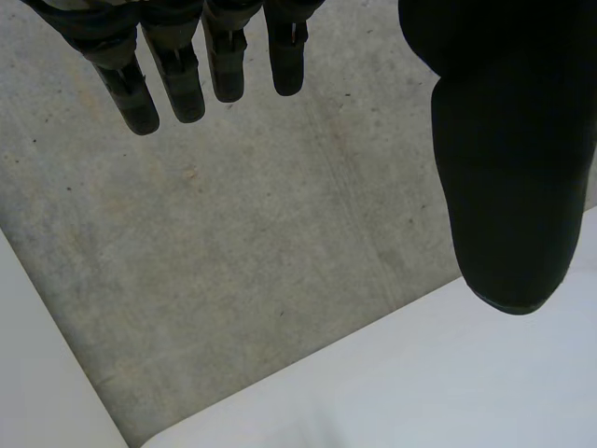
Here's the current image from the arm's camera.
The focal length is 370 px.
- Guess how far the surface at (x=229, y=341) is from the lens.
Options: 136.9 cm | 69.2 cm | 34.9 cm
- 69.2 cm
- How far is it from the surface at (x=135, y=287) over to the surface at (x=424, y=395)?
Options: 25.3 cm | 50.7 cm
- 50.7 cm
- Is the surface at (x=177, y=214) in excess of 30 cm from the lens?
Options: No | Yes
- Yes
- Determine whether the surface at (x=48, y=320) is located at a distance greater than 80 cm from the camera.
Options: Yes | No
- No
- I want to know how far the surface at (x=424, y=395) is from the camera.
Options: 102.4 cm | 50.9 cm
- 50.9 cm
